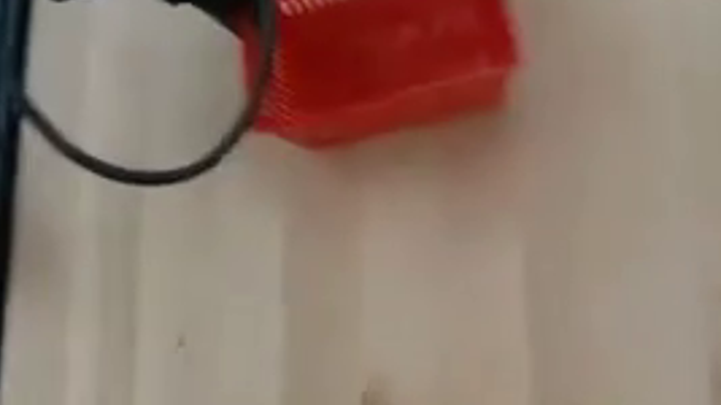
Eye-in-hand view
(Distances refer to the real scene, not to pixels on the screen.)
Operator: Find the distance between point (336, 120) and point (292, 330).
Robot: about 4.8 inches
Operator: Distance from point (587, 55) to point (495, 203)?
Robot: about 4.0 inches
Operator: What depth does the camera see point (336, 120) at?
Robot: about 19.7 inches
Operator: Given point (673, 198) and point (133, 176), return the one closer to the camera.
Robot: point (673, 198)
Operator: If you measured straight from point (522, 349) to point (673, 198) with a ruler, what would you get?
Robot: about 4.6 inches
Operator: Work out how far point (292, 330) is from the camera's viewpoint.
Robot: about 20.0 inches
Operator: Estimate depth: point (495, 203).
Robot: about 19.5 inches
